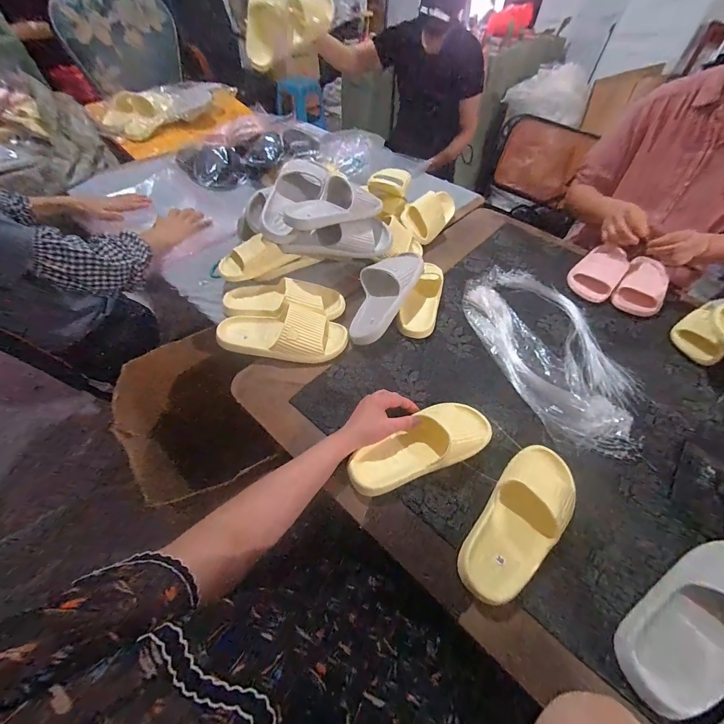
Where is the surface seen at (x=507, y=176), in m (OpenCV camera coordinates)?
(0.994, -1.264, 2.268)

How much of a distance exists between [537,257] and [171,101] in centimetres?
135.3

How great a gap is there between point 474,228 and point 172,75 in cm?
153.8

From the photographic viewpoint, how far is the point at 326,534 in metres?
0.476

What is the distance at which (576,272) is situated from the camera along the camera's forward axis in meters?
0.863

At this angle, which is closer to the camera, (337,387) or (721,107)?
(337,387)

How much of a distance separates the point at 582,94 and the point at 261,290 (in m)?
2.512

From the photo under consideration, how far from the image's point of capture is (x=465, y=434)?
515mm

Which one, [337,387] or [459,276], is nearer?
[337,387]

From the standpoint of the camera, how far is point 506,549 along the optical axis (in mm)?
456

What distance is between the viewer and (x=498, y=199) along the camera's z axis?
237.4cm

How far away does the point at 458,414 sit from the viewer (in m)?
0.563

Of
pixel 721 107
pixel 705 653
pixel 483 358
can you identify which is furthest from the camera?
pixel 721 107

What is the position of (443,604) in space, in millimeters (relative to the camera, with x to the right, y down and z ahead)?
(110, 326, 445)

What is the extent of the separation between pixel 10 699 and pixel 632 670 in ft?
1.903

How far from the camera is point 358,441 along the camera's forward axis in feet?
1.717

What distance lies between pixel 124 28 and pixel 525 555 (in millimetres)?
2072

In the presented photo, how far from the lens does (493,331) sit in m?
0.718

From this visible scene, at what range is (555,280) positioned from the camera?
2.802 ft

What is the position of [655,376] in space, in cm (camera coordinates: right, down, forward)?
(62.7, 3.1, 70.8)

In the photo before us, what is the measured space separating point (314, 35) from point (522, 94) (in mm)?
1639

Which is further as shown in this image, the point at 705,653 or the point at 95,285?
the point at 95,285

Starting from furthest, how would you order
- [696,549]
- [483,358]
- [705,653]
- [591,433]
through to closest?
[483,358] → [591,433] → [696,549] → [705,653]
